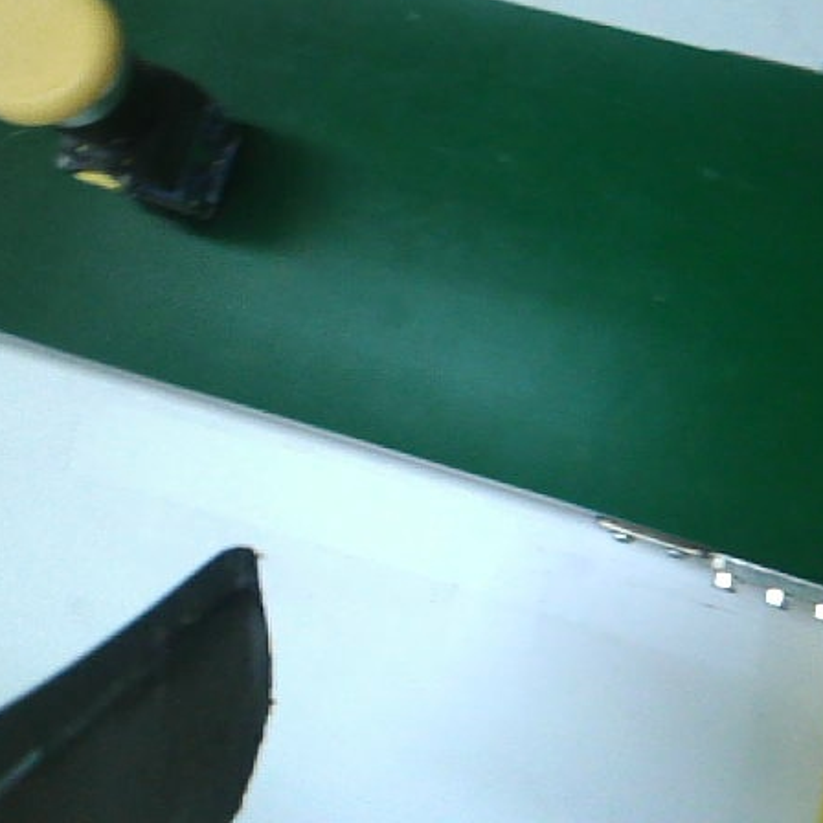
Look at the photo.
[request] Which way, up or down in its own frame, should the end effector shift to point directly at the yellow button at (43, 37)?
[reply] up
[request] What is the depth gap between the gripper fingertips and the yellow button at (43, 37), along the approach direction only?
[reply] 128 millimetres
